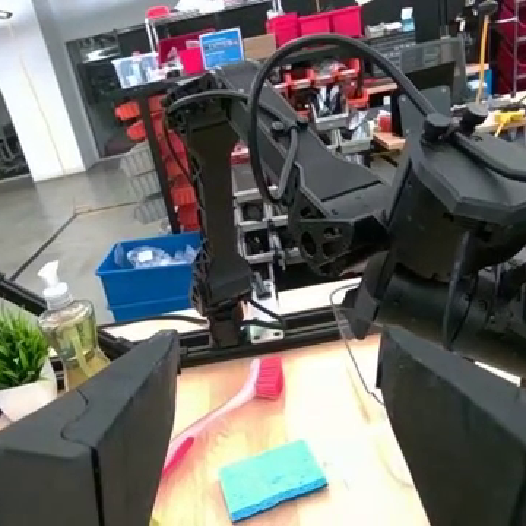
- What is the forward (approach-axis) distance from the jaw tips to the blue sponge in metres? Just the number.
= 0.284
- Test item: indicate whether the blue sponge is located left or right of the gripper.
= right
